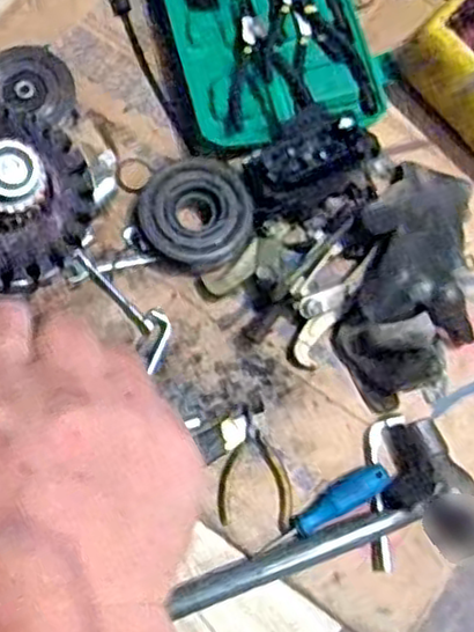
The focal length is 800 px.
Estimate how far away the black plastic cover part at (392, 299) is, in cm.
78.3
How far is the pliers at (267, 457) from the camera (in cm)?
75.9
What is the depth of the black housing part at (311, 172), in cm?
78.7
